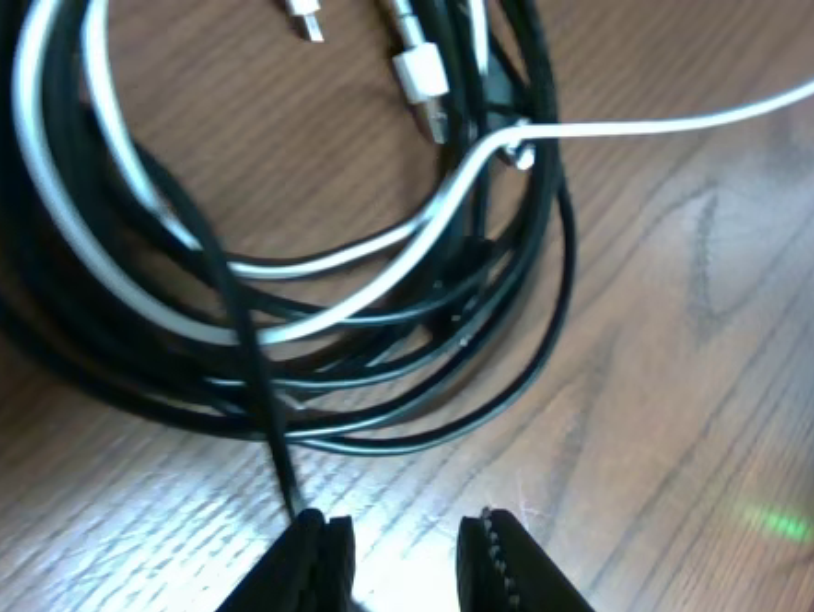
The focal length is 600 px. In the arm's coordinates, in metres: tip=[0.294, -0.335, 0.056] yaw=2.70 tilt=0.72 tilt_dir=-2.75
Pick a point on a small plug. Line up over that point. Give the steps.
Small plug: at (417, 63)
Going straight down, the gripper lands at: (283, 482)
Offset right in the picture ≈ 0.034 m
Offset up in the picture ≈ 0.110 m
Picture right, in the arm's axes = (cos(yaw), sin(yaw)) = (cos(2.70), sin(2.70)) = (-0.904, 0.427)
Picture up, in the arm's axes = (-sin(yaw), cos(yaw)) = (-0.427, -0.904)
Move = offset right · picture right + offset up · picture up = 0.034 · (-0.904, 0.427) + 0.110 · (-0.427, -0.904) = (-0.078, -0.085) m
Goal = tip + move = (0.294, -0.335) + (-0.078, -0.085) = (0.216, -0.420) m
Distance to move = √((-0.078)² + (-0.085)²) = 0.115 m
Lined up before the move (within 0.02 m)? 0.115 ≥ 0.02, so no
